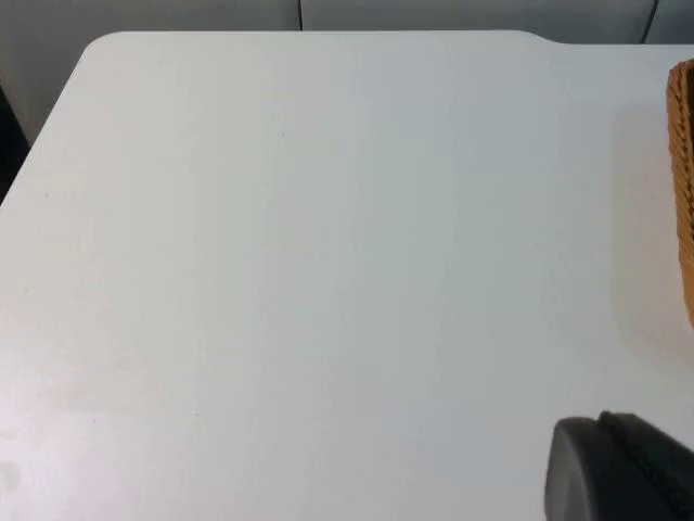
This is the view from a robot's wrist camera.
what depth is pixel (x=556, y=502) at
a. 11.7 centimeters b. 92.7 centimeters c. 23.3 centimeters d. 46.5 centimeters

a.

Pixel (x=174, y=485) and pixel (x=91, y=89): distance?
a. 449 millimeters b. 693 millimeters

a.

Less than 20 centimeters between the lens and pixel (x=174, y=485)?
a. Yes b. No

b.

